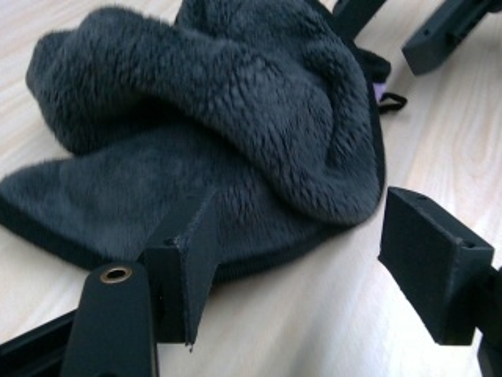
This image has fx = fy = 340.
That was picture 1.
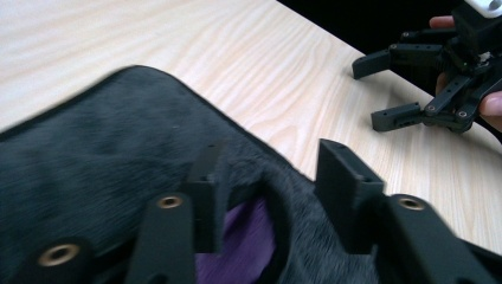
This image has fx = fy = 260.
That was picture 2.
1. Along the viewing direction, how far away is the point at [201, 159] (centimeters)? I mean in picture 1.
15.5 cm
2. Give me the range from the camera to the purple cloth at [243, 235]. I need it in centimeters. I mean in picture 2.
13.7 cm
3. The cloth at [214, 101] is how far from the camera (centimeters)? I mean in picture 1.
13.8 cm
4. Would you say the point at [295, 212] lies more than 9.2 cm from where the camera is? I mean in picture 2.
yes
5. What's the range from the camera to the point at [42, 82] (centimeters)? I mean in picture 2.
16.8 cm
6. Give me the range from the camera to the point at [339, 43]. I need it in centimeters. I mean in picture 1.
15.0 cm
